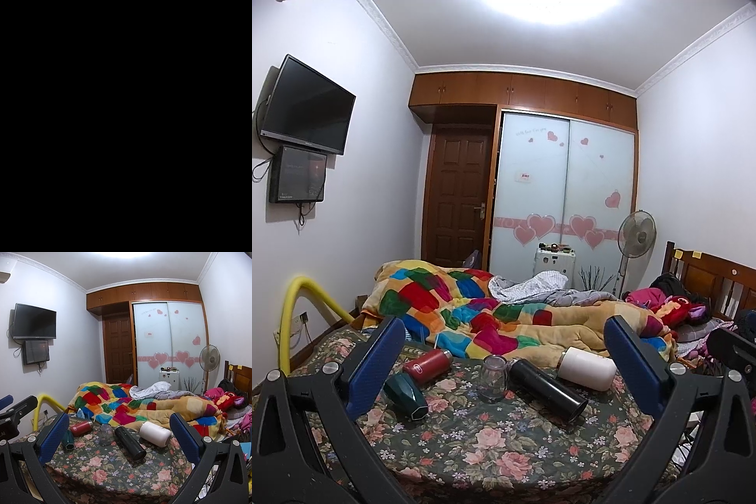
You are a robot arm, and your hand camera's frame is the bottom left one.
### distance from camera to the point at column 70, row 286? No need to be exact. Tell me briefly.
Maybe 1.7 metres.

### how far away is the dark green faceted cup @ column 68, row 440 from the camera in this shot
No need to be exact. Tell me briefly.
Roughly 0.5 metres from the viewpoint.

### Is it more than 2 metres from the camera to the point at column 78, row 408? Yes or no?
no

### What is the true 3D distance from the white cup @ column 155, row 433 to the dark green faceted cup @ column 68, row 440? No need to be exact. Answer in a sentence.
I'd say 0.4 metres.

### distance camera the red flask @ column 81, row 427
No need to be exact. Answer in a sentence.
I'd say 0.6 metres.

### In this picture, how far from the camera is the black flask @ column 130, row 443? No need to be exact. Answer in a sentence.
I'd estimate 0.4 metres.

